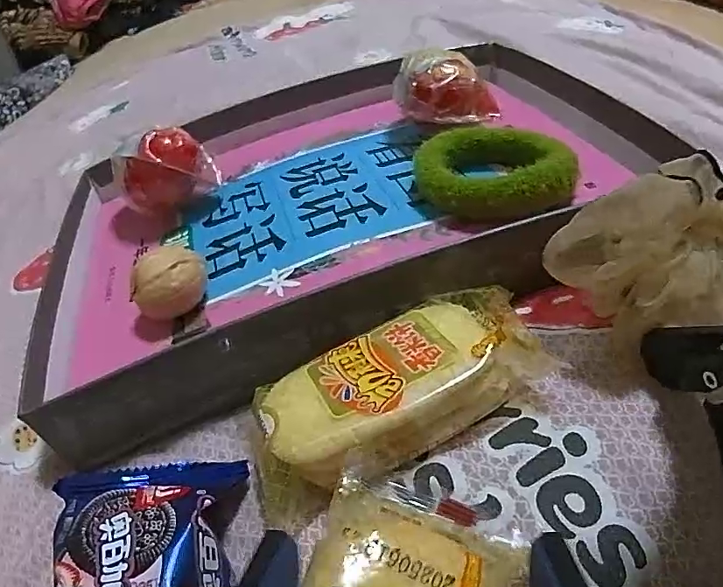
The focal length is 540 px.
Report the depth value at pixel (x=446, y=404).
[A] 14.8cm
[B] 52.3cm
[C] 22.6cm
[D] 34.4cm
A
i need the depth for pixel (x=238, y=272)
[A] 44.5cm
[B] 24.8cm
[C] 79.8cm
B
Pixel (x=83, y=369) vs pixel (x=76, y=20): is the first one nearer the camera?
[A] No
[B] Yes
B
Am I right that pixel (x=292, y=261) is closer to the camera than pixel (x=238, y=331), or not?
[A] No
[B] Yes
A
